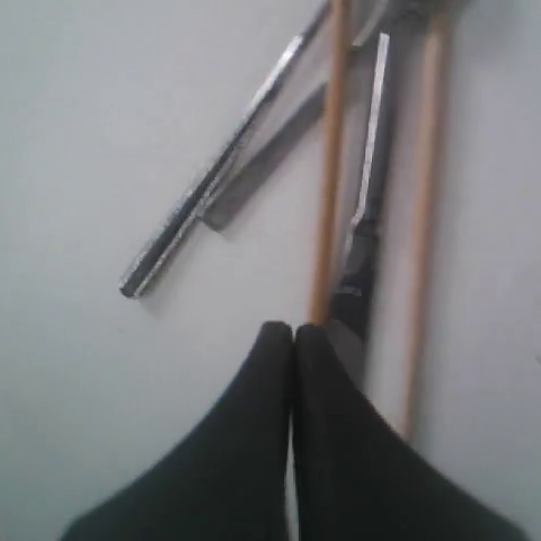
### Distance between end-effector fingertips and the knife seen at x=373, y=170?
~12.2 centimeters

